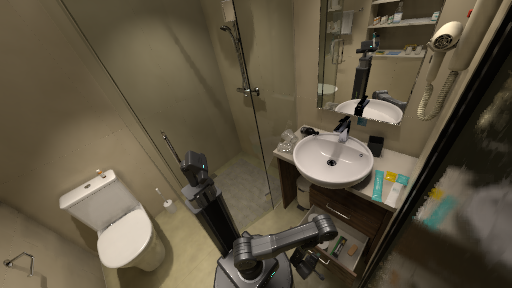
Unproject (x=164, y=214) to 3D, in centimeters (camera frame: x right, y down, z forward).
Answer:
(-105.2, 81.0, 207.3)

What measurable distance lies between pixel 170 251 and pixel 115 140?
1.141 m

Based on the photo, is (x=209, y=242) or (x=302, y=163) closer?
(x=302, y=163)

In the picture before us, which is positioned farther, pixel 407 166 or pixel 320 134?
pixel 320 134

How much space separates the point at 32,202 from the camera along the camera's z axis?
131.6 centimetres

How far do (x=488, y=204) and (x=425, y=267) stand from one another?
0.411 ft

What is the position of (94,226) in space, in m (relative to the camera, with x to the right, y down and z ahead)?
(-1.337, 0.683, 1.493)

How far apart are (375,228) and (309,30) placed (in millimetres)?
1321

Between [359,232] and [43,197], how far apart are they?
237.3 cm

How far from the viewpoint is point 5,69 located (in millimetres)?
1054

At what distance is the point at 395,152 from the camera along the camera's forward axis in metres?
1.168

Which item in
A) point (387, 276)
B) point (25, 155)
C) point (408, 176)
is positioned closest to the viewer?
point (387, 276)

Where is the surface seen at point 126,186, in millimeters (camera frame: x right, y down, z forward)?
(-1199, 394, 1670)

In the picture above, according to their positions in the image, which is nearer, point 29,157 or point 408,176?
point 408,176

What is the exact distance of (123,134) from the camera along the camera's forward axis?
1.580m

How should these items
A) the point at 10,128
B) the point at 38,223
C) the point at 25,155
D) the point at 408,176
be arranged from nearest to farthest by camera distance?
the point at 408,176
the point at 10,128
the point at 25,155
the point at 38,223

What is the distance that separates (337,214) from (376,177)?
46.3 centimetres

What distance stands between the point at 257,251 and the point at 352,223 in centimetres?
77.8

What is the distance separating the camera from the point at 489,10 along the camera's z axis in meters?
0.493

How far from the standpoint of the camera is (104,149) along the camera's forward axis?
1518 millimetres

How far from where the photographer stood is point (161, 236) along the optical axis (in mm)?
1862

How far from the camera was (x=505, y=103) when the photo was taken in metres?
0.203

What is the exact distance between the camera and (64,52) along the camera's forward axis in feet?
3.909
